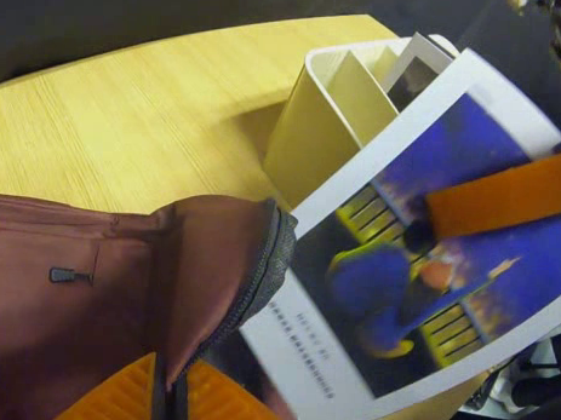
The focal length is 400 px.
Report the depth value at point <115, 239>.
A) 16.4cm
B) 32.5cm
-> B)
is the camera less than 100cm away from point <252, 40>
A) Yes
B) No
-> A)
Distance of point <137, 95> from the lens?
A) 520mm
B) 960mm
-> A)
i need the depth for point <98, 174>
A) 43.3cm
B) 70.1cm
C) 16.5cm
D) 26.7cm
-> A)
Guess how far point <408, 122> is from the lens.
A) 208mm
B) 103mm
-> A)
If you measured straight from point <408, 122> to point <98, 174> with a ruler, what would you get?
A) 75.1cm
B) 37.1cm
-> B)
